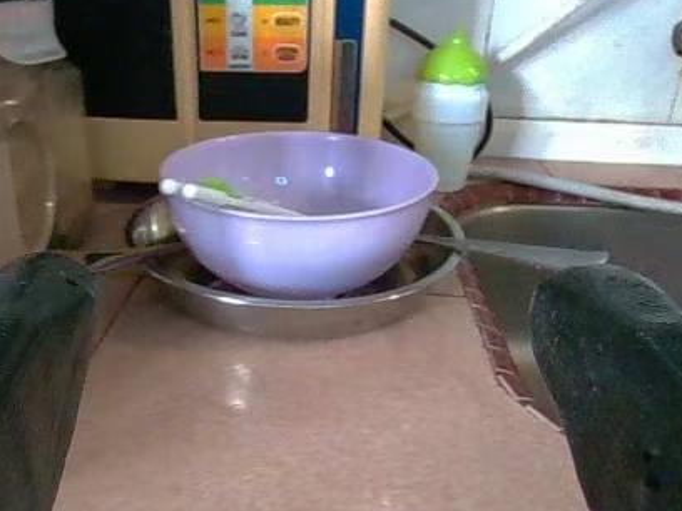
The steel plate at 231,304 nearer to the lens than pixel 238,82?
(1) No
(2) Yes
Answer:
2
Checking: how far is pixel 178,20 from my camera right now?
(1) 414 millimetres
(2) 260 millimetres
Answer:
1
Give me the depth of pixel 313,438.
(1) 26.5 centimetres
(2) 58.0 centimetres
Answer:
1
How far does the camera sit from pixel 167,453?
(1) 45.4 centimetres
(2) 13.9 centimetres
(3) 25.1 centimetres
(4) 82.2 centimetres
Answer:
3
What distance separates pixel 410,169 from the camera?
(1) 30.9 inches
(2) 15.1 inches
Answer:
2
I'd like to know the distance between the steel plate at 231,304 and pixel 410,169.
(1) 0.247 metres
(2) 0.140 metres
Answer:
2
